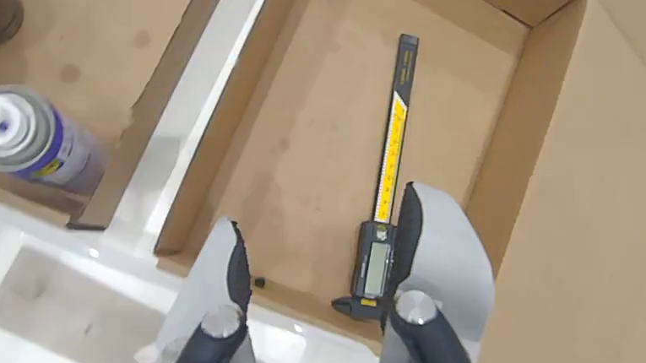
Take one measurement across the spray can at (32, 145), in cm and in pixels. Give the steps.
True span ≈ 4.2 cm
Endpoints: (23, 178), (46, 99)
Span in pixels = √((46 − 23)² + (178 − 99)²) = 82 px
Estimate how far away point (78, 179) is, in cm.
25.1
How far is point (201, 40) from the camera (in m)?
0.310
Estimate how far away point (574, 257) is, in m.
0.310
